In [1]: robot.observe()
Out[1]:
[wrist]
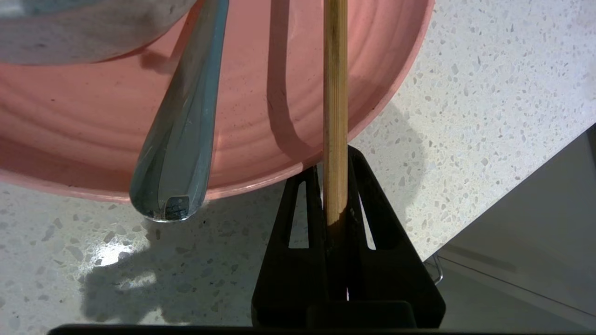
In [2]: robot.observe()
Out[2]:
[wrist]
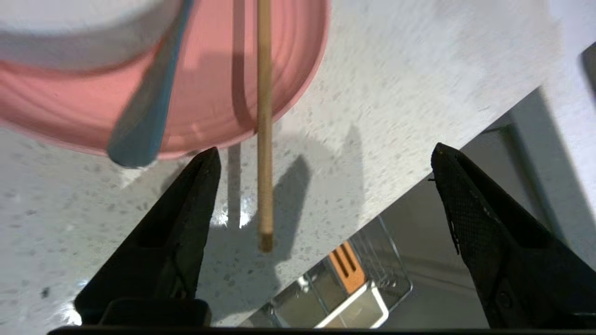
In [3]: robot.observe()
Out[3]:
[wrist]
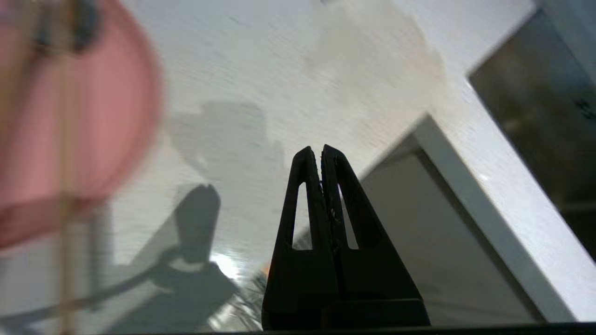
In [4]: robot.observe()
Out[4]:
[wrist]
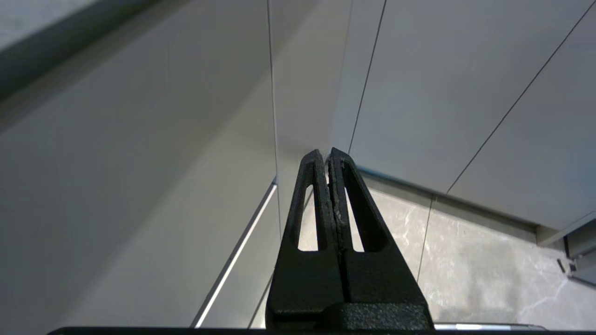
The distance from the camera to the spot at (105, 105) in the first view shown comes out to 10.1 cm.
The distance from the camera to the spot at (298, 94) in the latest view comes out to 44.8 cm.
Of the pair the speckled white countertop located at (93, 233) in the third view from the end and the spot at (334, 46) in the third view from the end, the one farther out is the spot at (334, 46) in the third view from the end.
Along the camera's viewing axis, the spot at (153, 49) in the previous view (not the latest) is 21.5 cm out.
